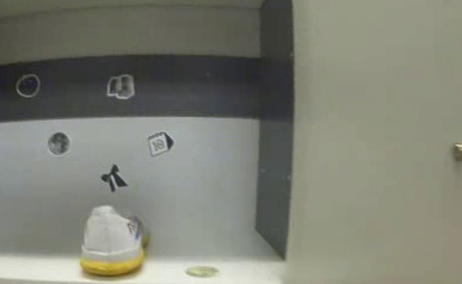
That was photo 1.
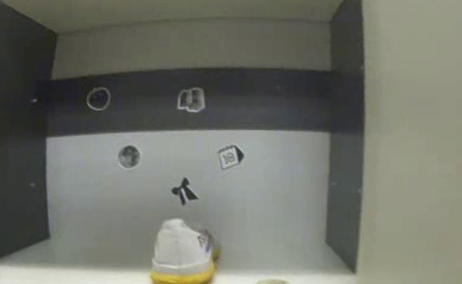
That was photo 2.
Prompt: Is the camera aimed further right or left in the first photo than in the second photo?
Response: Right.

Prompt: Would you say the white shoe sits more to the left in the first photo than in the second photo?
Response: Yes.

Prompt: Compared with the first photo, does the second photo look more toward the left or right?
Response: Left.

